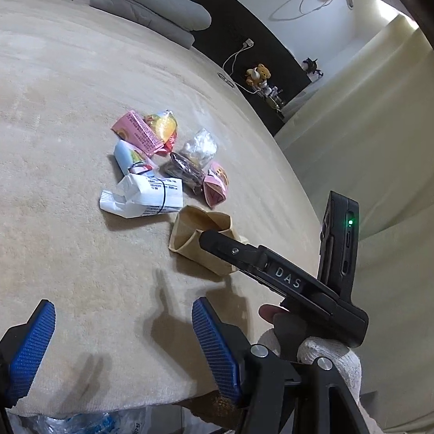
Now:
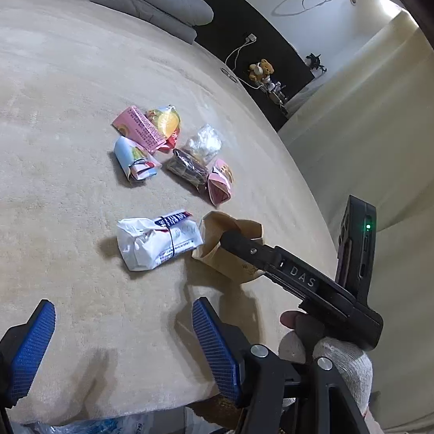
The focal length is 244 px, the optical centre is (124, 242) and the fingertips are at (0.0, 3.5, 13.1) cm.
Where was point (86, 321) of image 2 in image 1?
[87, 315]
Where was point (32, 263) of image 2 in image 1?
[36, 258]
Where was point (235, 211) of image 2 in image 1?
[229, 211]
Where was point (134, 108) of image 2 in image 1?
[133, 112]
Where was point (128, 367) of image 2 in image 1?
[127, 360]
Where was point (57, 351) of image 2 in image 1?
[59, 343]
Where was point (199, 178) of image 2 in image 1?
[195, 180]
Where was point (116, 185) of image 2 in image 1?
[115, 187]
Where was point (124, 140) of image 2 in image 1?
[123, 144]
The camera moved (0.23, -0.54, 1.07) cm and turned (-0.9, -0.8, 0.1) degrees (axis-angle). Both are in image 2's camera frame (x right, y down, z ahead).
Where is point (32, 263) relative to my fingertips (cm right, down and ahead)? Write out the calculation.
Same point in image 1: (36, 258)
Lens distortion: small
Corrected for the turn = (36, 258) rotated by (0.9, 0.8, -0.1) degrees = (40, 254)
Parallax in y = 254 - 263 = -9 px, too small to triangulate
Estimated depth ~ 17.5 cm
Right of the camera ~ -7.0 cm
Down from the camera ~ 1.6 cm
From the fingertips = (right, down, depth) - fingertips = (-7.0, 1.6, 17.5) - (0.0, 3.5, 13.1) = (-7.0, -1.9, 4.4) cm
Between the fingers? no
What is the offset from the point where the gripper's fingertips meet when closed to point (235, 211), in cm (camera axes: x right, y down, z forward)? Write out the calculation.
Same point in image 1: (229, 211)
Lens distortion: too large to triangulate
Estimated depth ~ 32.4 cm
Right of the camera ~ 16.0 cm
Down from the camera ~ -4.5 cm
From the fingertips = (right, down, depth) - fingertips = (16.0, -4.5, 32.4) - (0.0, 3.5, 13.1) = (16.0, -8.0, 19.3) cm
Between the fingers? no
